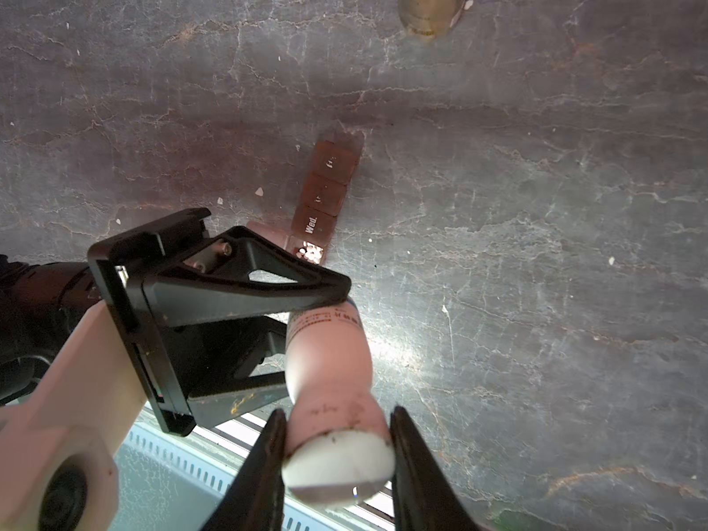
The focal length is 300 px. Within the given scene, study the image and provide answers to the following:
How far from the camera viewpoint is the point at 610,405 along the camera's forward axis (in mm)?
288

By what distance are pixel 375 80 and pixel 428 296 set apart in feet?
0.643

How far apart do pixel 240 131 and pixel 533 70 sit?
0.271m

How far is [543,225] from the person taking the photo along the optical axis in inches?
10.68

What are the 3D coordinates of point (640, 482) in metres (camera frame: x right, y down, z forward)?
(0.260, 0.185, 0.296)

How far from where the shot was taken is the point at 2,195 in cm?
36.8

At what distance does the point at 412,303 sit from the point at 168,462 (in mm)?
382

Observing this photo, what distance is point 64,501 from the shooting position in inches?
3.14

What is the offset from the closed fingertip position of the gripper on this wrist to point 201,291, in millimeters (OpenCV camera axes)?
(-55, -38, 22)

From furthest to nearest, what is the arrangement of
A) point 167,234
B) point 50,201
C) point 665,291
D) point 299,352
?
1. point 50,201
2. point 665,291
3. point 167,234
4. point 299,352

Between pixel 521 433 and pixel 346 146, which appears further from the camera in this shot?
pixel 521 433

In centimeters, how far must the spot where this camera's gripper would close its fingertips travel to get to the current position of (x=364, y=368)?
2.1

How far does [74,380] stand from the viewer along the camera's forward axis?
100 millimetres

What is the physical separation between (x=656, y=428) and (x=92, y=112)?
0.649 meters

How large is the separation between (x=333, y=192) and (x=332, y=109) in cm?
7.8

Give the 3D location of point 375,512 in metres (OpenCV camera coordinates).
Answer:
(0.023, 0.264, 0.351)

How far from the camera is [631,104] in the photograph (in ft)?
0.808

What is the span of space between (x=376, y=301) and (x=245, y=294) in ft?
0.655

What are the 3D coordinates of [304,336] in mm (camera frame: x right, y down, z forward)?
(-19, 25, 113)

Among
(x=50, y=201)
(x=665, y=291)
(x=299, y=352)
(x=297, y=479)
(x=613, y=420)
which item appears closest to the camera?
(x=297, y=479)

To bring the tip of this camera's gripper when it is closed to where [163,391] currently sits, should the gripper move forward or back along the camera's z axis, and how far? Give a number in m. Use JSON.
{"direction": "forward", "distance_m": 0.042}

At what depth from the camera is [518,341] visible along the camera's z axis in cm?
29.2

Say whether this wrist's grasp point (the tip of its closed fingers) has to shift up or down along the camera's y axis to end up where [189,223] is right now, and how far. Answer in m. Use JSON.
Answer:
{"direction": "up", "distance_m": 0.069}

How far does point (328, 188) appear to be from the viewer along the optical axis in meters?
0.273

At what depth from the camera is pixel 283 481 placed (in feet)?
0.284

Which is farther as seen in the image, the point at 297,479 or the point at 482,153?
the point at 482,153

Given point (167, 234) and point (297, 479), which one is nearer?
point (297, 479)
